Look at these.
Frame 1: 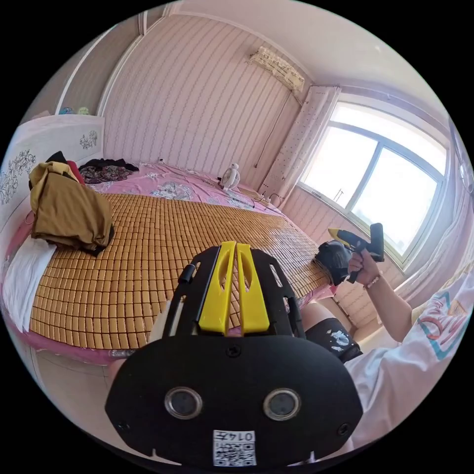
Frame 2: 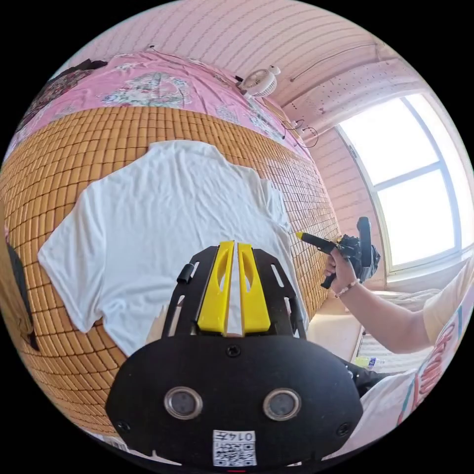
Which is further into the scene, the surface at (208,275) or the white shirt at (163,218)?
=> the white shirt at (163,218)
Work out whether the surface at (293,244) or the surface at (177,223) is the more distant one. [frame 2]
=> the surface at (293,244)
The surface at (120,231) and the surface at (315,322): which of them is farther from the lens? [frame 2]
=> the surface at (315,322)
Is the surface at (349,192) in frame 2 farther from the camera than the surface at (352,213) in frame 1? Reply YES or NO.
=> NO
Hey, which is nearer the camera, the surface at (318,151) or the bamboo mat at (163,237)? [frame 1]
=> the bamboo mat at (163,237)
